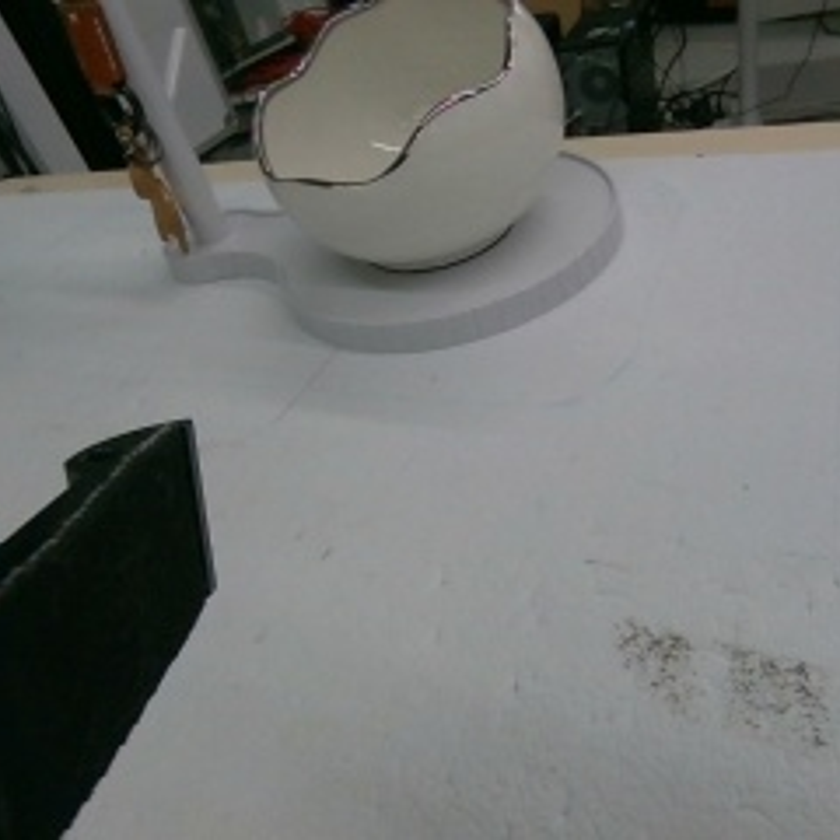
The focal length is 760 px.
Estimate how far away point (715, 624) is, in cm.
19.7
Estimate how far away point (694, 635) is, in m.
0.196
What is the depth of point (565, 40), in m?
1.678
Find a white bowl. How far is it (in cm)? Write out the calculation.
Pixel: (453, 71)
Opposite edges: (257, 134), (561, 134)
Size in pixels = 561 - 257 = 304 px
Physical size ≈ 13.3 cm
Distance = focal length * physical size / size in pixels = 760 * 13.3 / 304 = 33.2 cm
